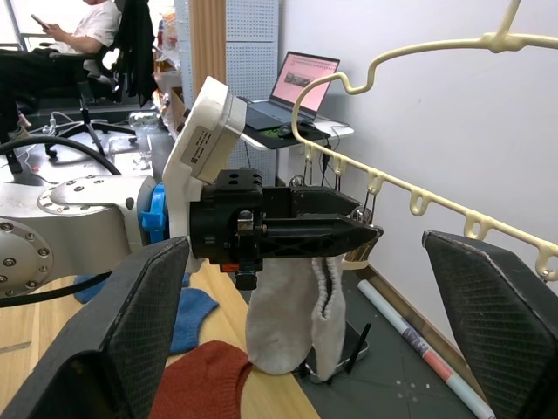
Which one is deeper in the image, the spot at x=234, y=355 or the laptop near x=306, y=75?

laptop near x=306, y=75

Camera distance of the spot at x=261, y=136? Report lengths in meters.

1.070

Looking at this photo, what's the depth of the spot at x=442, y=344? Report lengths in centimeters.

111.1

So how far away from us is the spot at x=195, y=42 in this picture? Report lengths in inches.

20.7

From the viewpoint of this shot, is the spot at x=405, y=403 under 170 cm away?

Yes

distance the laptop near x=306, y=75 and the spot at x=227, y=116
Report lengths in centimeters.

123.2

